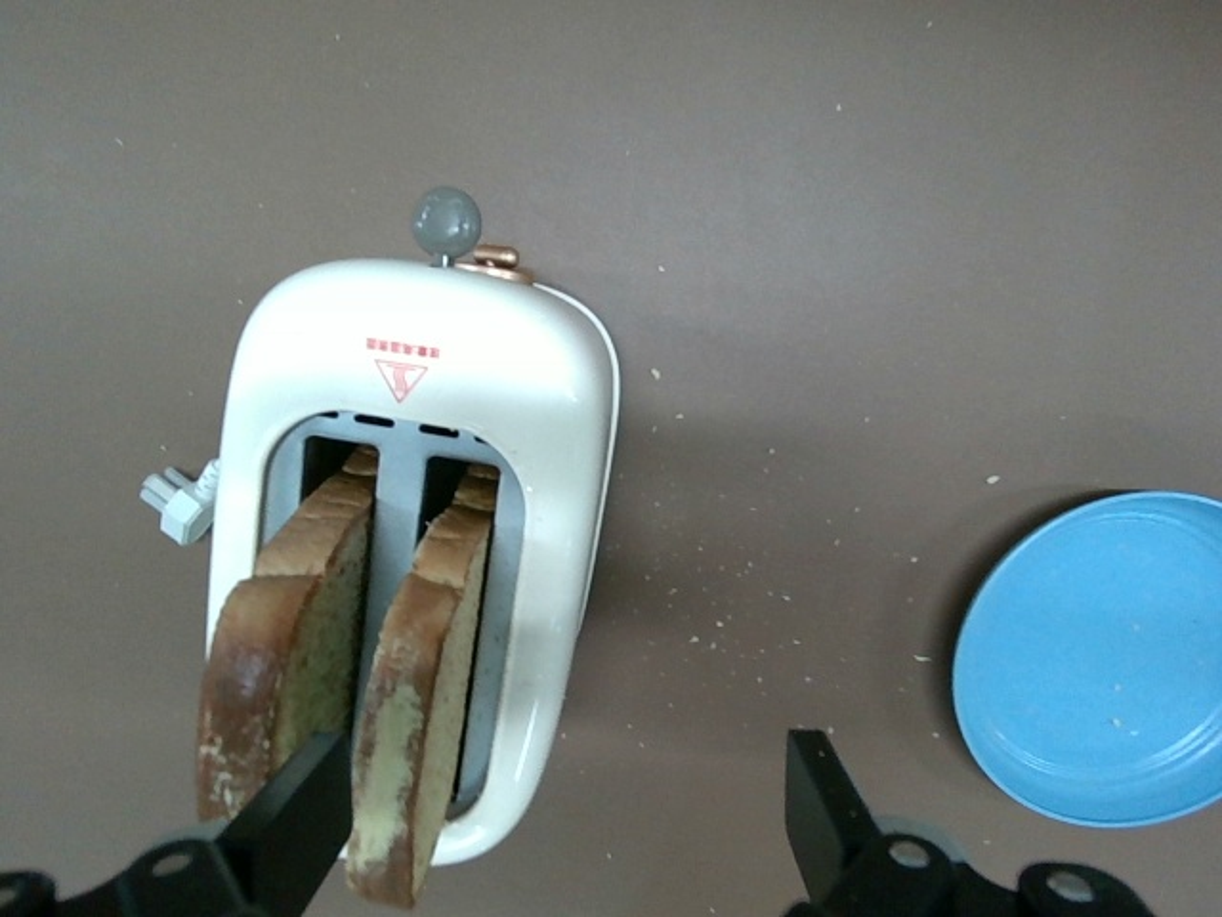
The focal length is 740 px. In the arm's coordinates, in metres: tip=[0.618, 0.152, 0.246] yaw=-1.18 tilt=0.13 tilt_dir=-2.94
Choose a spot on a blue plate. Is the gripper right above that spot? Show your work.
Blue plate: at (1098, 661)
Spot straight below the gripper: (608, 487)
Error right in the image ~ 0.278 m
Error up in the image ~ -0.109 m
Image right, in the arm's axes = (cos(yaw), sin(yaw)) = (cos(-1.18), sin(-1.18)) = (0.381, -0.925)
Image up, in the arm's axes = (-sin(yaw), cos(yaw)) = (0.925, 0.381)
Move = error right * image right + error up * image up = 0.278 * (0.381, -0.925) + (-0.109) * (0.925, 0.381) = (0.005, -0.299) m
Goal = tip + move = (0.618, 0.152) + (0.005, -0.299) = (0.623, -0.147) m
Distance to move = sqrt(0.005**2 + (-0.299)**2) = 0.299 m
Lined up (within 0.02 m)? 0.299 >= 0.02, so no
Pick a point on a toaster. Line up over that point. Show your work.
Toaster: at (556, 423)
Spot straight below the gripper: (608, 487)
Error right in the image ~ -0.011 m
Error up in the image ~ 0.058 m
Image right, in the arm's axes = (cos(yaw), sin(yaw)) = (cos(-1.18), sin(-1.18)) = (0.381, -0.925)
Image up, in the arm's axes = (-sin(yaw), cos(yaw)) = (0.925, 0.381)
Move = error right * image right + error up * image up = -0.011 * (0.381, -0.925) + 0.058 * (0.925, 0.381) = (0.049, 0.032) m
Goal = tip + move = (0.618, 0.152) + (0.049, 0.032) = (0.667, 0.184) m
Distance to move = sqrt(0.049**2 + 0.032**2) = 0.059 m
Lined up already (within 0.02 m)? 0.059 >= 0.02, so no
